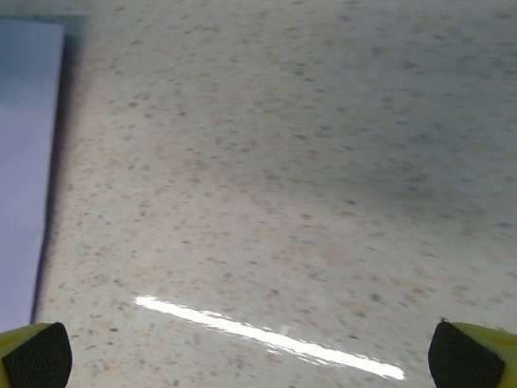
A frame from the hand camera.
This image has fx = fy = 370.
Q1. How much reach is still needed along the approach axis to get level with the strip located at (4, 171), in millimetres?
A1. 158

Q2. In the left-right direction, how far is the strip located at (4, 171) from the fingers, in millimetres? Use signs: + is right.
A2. -159

